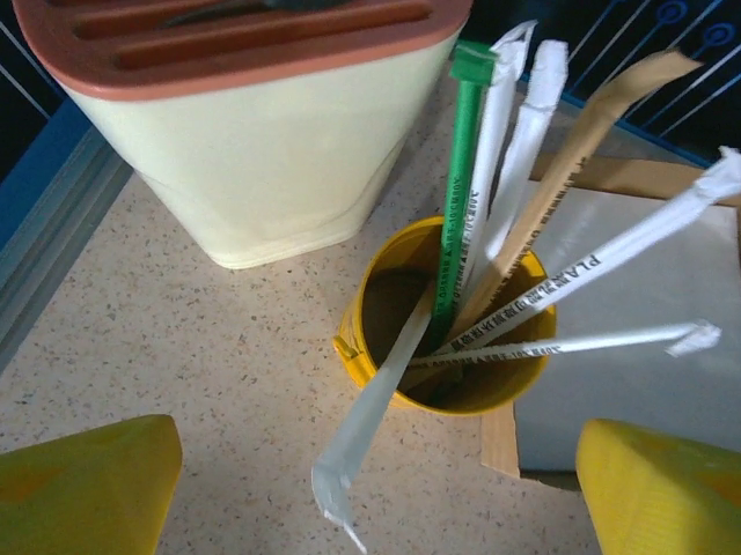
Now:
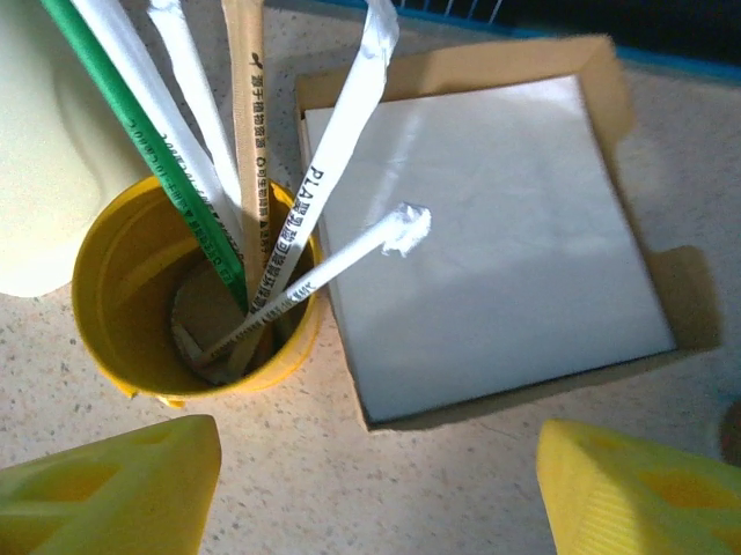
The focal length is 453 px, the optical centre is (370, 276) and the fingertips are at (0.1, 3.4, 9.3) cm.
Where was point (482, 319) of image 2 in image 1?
[615, 404]
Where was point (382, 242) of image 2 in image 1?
[665, 341]
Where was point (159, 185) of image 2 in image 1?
[440, 224]
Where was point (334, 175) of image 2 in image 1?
[607, 266]
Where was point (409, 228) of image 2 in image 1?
[703, 340]
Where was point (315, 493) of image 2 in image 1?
[429, 515]
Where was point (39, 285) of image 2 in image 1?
[243, 261]
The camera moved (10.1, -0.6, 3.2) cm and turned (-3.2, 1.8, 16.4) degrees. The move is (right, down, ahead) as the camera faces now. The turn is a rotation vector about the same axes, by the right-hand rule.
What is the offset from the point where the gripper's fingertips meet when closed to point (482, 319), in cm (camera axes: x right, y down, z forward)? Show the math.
Same point in image 1: (615, 404)
Lens distortion: small
With the camera's turn undone = (615, 404) rotated by (3.2, -1.8, -16.4) degrees = (617, 306)
Parallax in x = 617 - 482 = 135 px
Pixels from centre = 617 - 370 = 247 px
Depth = (focal length × move right - pixels from centre × move ahead) / parallax = (453 × 10.1 - 247 × 3.2) / 135 = (4575.3 - 790.4) / 135 = 3784.9 / 135 = 28.0 cm
Right of the camera = (x - centre x) × depth / focal length = (482 - 370) × 28.0 / 453 = 6.9 cm
Down from the camera = (y - centre y) × depth / focal length = (319 - 276) × 28.0 / 453 = 2.7 cm
Offset = (right, down, depth) - fingertips = (6.9, 2.7, 28.0) - (0.1, 3.4, 9.3) = (6.8, -0.7, 18.7) cm
Between the fingers? no
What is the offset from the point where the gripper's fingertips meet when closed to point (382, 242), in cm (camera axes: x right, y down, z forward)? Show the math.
Same point in image 1: (665, 341)
Lens distortion: small
With the camera's turn undone = (665, 341) rotated by (3.2, -1.8, -16.4) degrees = (648, 233)
Parallax in x = 648 - 382 = 266 px
Pixels from centre = 648 - 370 = 278 px
Depth = (focal length × move right - pixels from centre × move ahead) / parallax = (453 × 10.1 - 278 × 3.2) / 266 = (4575.3 - 889.6) / 266 = 3685.7 / 266 = 13.9 cm
Right of the camera = (x - centre x) × depth / focal length = (382 - 370) × 13.9 / 453 = 0.4 cm
Down from the camera = (y - centre y) × depth / focal length = (242 - 276) × 13.9 / 453 = -1.0 cm
Offset = (right, down, depth) - fingertips = (0.4, -1.0, 13.9) - (0.1, 3.4, 9.3) = (0.3, -4.4, 4.6) cm
Between the fingers? no
